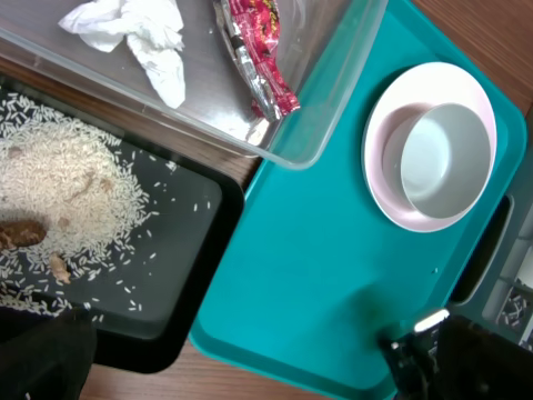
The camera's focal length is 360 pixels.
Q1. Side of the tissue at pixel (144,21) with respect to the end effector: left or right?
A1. Left.

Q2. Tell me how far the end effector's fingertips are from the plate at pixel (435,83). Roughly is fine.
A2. That's about 39 cm.

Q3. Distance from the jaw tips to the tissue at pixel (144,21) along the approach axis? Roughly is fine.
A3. 21 cm from the fingertips.

